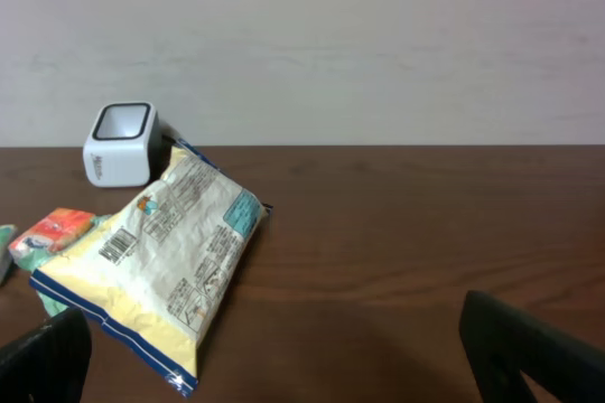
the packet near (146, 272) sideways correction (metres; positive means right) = -0.09
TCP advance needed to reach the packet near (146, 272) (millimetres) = 142
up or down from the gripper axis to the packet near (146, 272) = down
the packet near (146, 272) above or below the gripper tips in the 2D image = above
